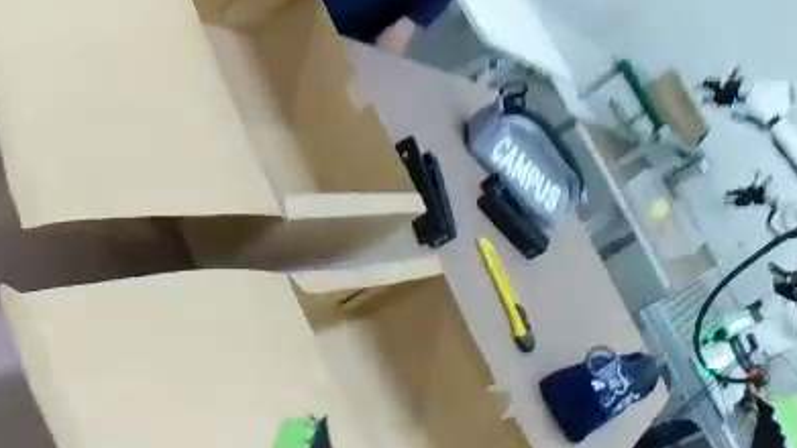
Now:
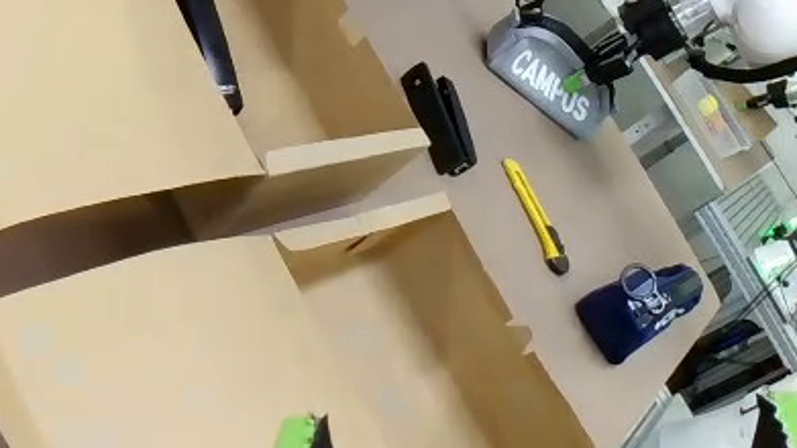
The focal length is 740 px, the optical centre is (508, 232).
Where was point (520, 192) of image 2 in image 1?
[492, 270]
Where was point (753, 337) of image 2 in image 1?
[686, 438]
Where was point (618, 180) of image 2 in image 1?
[579, 268]
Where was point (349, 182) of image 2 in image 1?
[348, 238]
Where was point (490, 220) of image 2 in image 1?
[464, 294]
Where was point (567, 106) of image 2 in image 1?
[540, 194]
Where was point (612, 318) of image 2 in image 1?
[574, 398]
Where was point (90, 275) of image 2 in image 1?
[132, 283]
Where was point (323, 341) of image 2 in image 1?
[332, 379]
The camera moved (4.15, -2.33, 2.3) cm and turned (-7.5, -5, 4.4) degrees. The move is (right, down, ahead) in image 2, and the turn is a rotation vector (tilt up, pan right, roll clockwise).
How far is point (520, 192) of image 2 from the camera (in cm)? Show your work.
Match in image 1: (492, 270)
Lens distortion: small
With the camera's turn undone = (492, 270) rotated by (7.5, 5, -4.4) degrees = (556, 172)
Disparity in x = 556 - 520 = 36 px
Pixels from centre = 556 - 508 = 48 px
Depth = (focal length * move right - pixels from centre * move ahead) / disparity = (740 * 4.15 - 48 * 2.3) / 36 = (3071 - 110.4) / 36 = 2960.6 / 36 = 82.2 cm
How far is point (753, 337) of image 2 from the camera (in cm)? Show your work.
Match in image 1: (686, 438)
Lens distortion: too large to triangulate
Depth by eye: about 220.3 cm
